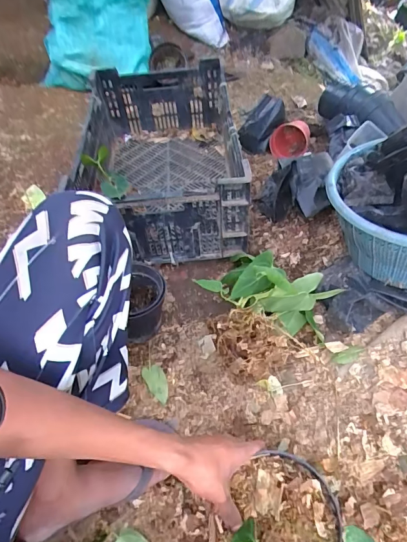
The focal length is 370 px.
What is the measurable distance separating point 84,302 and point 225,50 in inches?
80.12

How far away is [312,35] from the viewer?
2048 mm

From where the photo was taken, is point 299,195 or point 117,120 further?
point 117,120

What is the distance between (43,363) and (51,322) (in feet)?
0.16

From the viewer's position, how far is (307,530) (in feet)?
1.51

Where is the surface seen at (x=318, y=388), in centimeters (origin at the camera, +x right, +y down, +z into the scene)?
(21.5, 22.1, 69.2)

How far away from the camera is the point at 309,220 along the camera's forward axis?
3.182 ft

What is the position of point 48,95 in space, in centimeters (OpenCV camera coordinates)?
(-63.9, -72.4, 152.1)

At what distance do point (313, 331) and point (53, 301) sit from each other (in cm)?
54.9

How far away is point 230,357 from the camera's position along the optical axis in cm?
73.4

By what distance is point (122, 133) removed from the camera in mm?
1233

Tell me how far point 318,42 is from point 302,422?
2.12m

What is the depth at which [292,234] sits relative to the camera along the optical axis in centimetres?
96.5

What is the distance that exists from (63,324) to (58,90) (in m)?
1.45

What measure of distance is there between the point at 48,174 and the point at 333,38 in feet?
5.84

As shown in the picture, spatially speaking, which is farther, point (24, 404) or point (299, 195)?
point (299, 195)

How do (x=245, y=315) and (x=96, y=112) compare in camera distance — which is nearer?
(x=245, y=315)

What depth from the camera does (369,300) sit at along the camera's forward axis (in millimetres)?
781

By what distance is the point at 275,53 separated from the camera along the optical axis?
199.9 cm

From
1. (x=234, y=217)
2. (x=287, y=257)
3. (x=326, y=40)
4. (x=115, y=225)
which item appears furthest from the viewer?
(x=326, y=40)

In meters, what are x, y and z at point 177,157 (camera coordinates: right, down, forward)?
(-0.080, -0.357, 1.160)

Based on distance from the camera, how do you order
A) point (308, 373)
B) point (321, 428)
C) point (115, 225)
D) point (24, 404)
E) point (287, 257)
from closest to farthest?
point (24, 404), point (115, 225), point (321, 428), point (308, 373), point (287, 257)

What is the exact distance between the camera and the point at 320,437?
63.4 cm
